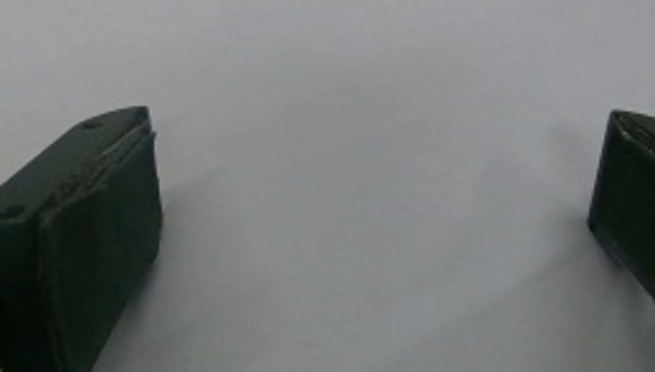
1. Between pixel x=226, y=337 and pixel x=332, y=51, which is nearer the lens?
1: pixel x=226, y=337 2: pixel x=332, y=51
1
2. Roughly how far is pixel x=226, y=337 from pixel x=241, y=99 in the actual scene?
1: 29 millimeters 2: 51 millimeters
2
3. Is pixel x=61, y=170 at less than 150 millimeters from the camera?
1: No 2: Yes
2
